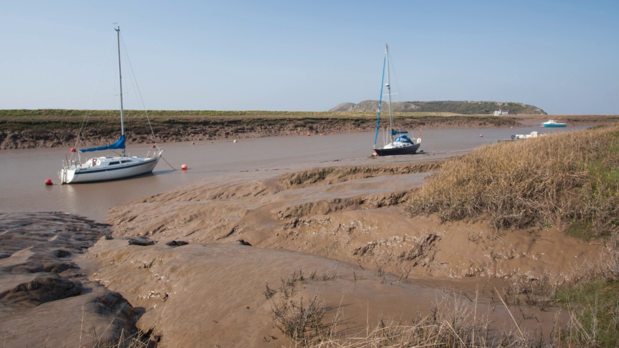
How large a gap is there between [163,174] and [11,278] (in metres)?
15.1

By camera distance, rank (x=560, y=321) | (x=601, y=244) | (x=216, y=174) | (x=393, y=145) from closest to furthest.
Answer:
(x=560, y=321) → (x=601, y=244) → (x=216, y=174) → (x=393, y=145)

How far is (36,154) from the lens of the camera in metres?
28.2

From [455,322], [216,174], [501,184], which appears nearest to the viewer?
[455,322]

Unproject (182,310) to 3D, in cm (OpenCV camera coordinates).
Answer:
(-146, 157, 488)

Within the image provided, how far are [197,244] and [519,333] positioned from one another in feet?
18.5

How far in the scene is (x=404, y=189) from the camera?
377 inches

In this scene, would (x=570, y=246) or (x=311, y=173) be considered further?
(x=311, y=173)

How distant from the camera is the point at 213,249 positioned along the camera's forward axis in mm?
7198

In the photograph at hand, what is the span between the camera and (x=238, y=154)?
90.5ft

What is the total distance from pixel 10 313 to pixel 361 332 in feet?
13.7

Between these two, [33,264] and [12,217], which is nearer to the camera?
[33,264]

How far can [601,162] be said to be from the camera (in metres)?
8.48

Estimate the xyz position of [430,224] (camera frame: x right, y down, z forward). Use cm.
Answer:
(210, 87, 752)

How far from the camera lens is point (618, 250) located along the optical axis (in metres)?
5.90

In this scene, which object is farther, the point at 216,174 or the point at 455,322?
the point at 216,174

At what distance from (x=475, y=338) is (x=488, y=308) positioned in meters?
1.16

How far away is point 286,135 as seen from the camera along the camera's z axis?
4565 cm

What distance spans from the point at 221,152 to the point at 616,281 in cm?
2678

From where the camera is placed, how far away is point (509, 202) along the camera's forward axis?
7162mm

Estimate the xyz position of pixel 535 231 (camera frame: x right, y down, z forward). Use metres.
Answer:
(3.51, 0.89, 6.80)

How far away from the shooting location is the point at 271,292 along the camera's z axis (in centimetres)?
486

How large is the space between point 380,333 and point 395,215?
4695 millimetres
